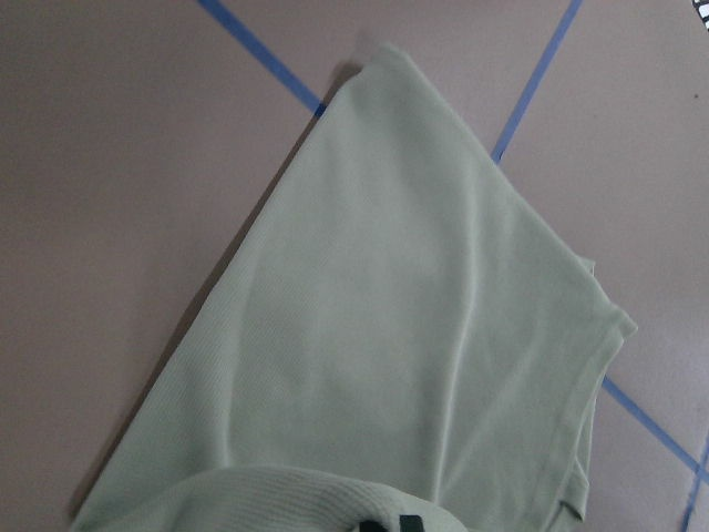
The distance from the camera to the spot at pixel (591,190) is 18 inches.
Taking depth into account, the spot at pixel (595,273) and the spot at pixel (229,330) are 13 inches apart.
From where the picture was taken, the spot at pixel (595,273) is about 18 inches away.
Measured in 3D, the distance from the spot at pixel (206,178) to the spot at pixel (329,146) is 3 inches.
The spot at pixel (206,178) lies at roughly 11 inches from the camera.
